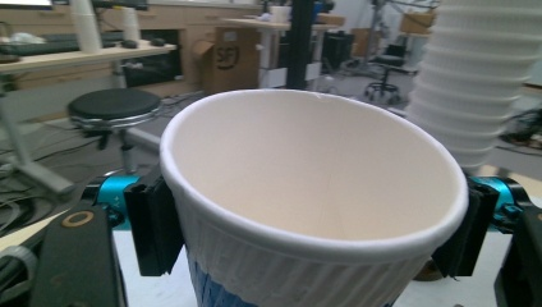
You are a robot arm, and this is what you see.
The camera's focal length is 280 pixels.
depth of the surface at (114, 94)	108.9 centimeters.
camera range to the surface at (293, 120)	9.4 centimeters.
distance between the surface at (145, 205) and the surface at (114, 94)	119.9 centimeters.
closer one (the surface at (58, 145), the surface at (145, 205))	The surface at (145, 205).
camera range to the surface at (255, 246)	5.3 centimeters.
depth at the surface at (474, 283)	28.6 centimeters.
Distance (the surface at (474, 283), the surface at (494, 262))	4.9 centimeters.
